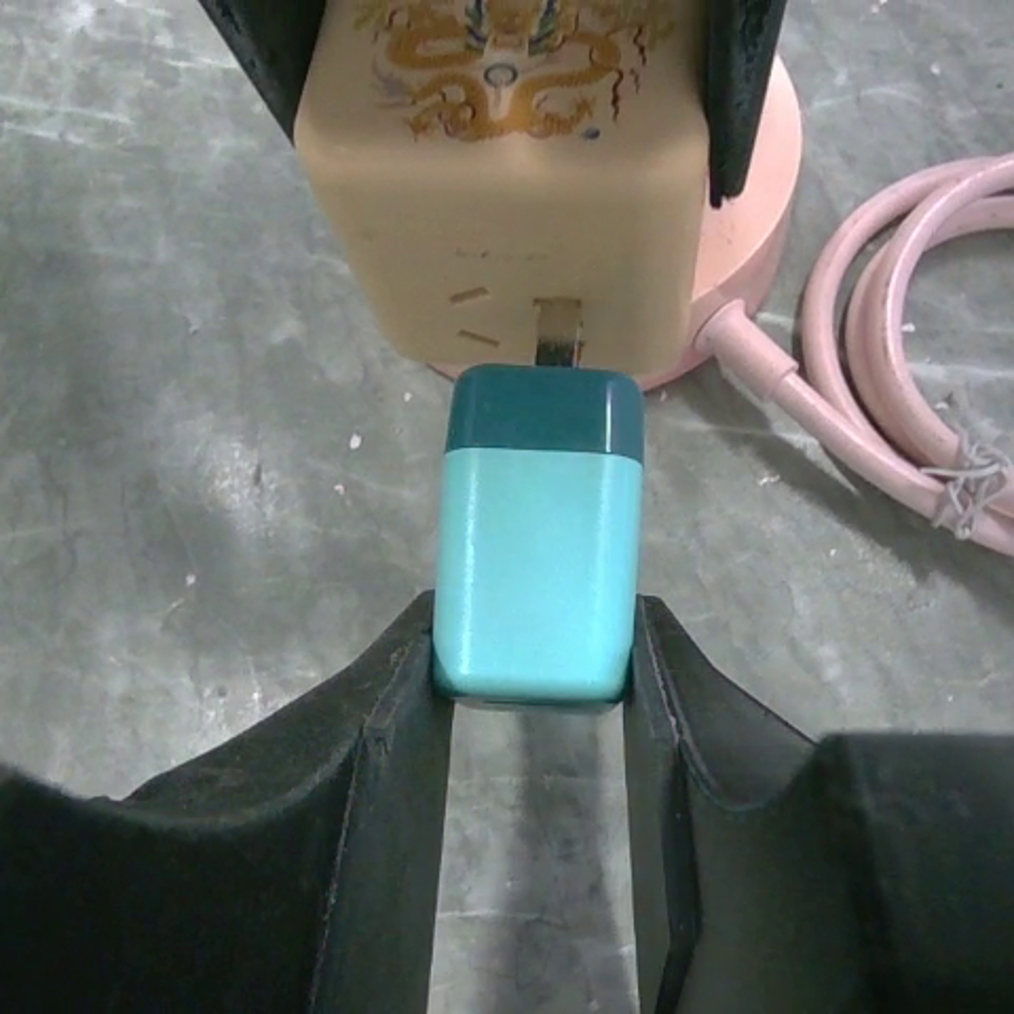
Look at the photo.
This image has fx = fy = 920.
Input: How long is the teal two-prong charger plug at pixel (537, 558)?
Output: 1.7in.
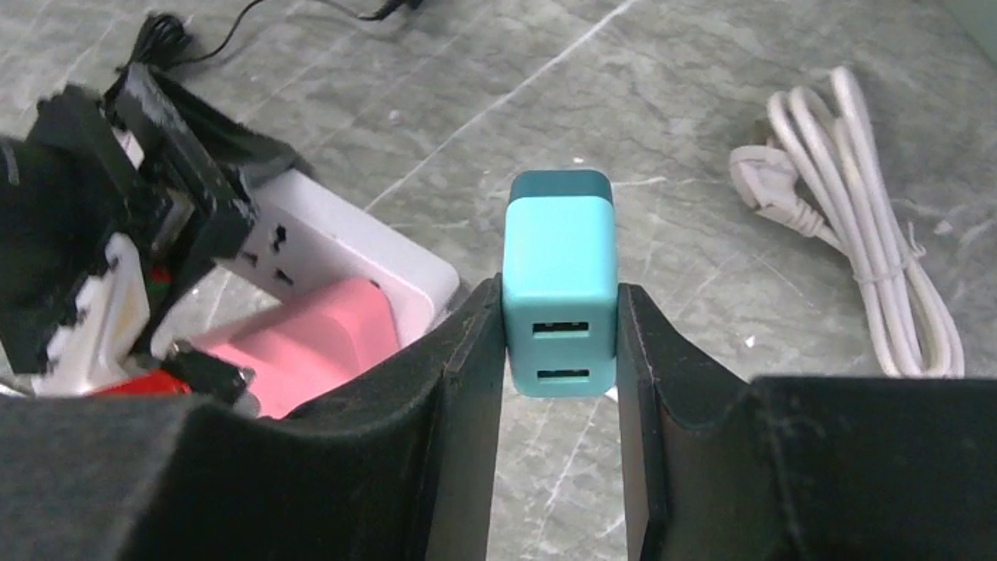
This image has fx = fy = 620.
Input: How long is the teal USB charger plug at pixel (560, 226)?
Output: 2.2in.
